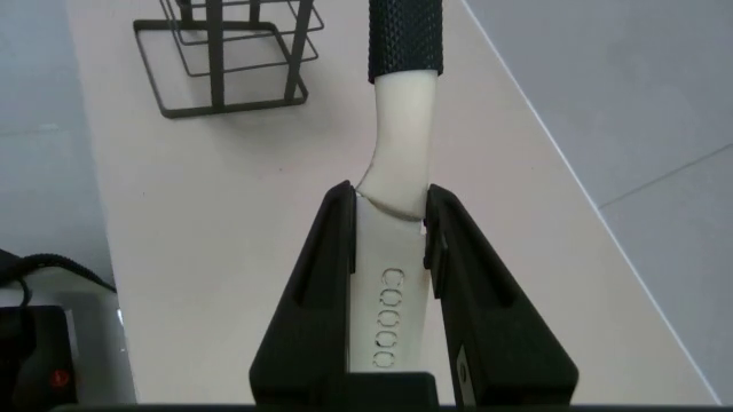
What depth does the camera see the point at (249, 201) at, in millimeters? 323 millimeters.
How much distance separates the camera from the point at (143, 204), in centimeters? 29.6 centimeters.
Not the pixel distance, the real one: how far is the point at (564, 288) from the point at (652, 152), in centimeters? 23.3 centimeters.
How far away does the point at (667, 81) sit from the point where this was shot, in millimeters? 439 millimeters.
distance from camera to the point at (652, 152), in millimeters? 468 millimeters.
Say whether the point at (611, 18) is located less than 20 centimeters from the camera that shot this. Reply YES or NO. NO.
